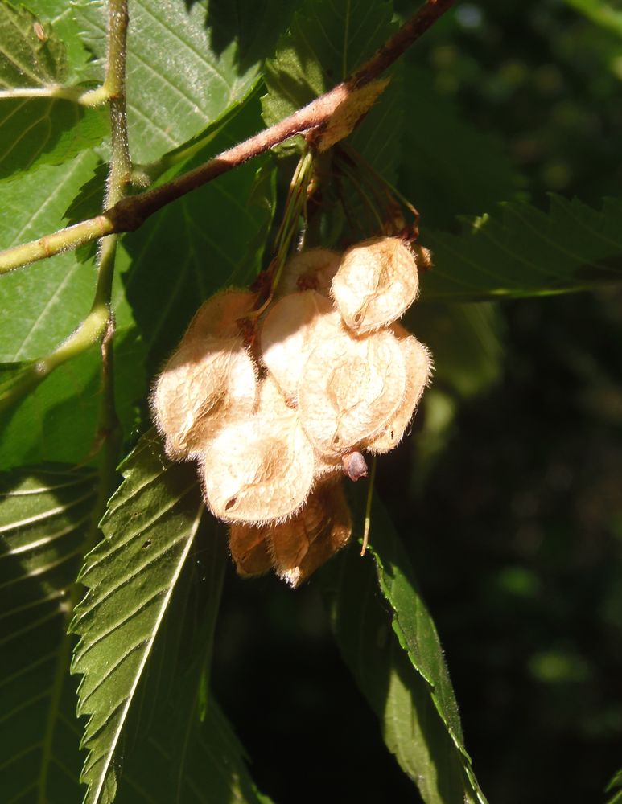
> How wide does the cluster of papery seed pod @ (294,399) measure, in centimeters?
2.4 cm
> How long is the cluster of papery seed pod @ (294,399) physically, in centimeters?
3.5 cm
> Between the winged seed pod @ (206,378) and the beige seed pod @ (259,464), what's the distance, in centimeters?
1.1 cm
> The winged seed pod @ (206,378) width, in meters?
0.010 m
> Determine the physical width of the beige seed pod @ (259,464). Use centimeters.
1.3 cm
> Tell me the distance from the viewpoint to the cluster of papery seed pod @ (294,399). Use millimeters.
140 mm
